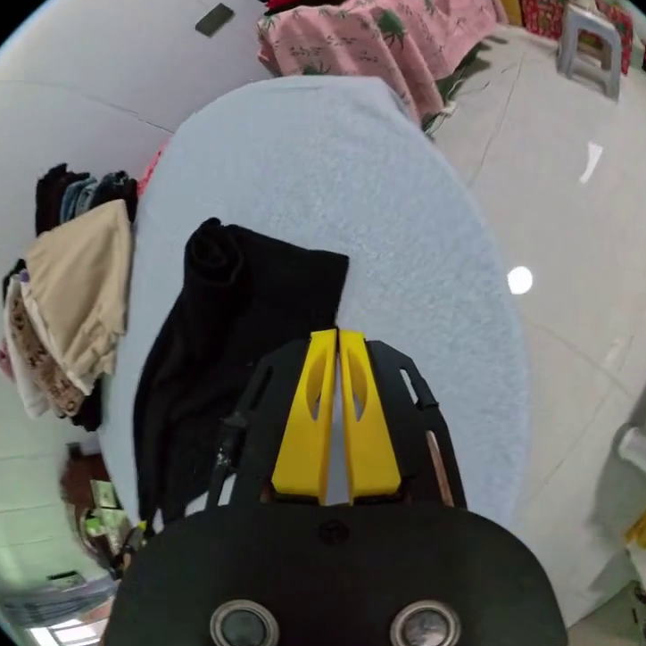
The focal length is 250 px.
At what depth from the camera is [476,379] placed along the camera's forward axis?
0.143m

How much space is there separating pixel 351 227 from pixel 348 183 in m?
0.046

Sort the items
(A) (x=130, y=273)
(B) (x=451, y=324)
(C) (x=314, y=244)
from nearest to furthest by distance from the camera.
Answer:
1. (B) (x=451, y=324)
2. (C) (x=314, y=244)
3. (A) (x=130, y=273)

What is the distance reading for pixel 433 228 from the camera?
0.541 ft

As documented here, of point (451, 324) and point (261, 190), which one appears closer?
point (451, 324)

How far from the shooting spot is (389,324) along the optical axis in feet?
0.584

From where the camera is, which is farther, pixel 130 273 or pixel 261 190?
pixel 130 273

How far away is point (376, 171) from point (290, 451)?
0.218m

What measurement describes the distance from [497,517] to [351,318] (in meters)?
0.197

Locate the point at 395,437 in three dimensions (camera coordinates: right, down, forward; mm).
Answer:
(22, 34, 67)

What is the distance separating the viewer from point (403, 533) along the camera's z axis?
1.55 inches

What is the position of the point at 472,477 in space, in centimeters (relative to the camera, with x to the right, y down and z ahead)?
(10.6, 10.9, 13.4)

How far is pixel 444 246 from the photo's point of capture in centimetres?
16.0

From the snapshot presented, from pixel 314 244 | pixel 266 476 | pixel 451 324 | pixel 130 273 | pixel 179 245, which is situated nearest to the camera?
pixel 266 476

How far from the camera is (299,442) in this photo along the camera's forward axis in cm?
6.7

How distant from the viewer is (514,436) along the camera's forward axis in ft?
0.407

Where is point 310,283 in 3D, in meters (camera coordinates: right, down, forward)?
(-0.010, -0.034, 0.213)

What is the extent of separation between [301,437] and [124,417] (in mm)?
737

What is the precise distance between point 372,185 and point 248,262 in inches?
5.48

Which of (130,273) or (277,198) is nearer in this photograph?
(277,198)

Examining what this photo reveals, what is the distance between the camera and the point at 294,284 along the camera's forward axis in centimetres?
22.0

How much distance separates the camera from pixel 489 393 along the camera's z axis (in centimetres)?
13.7
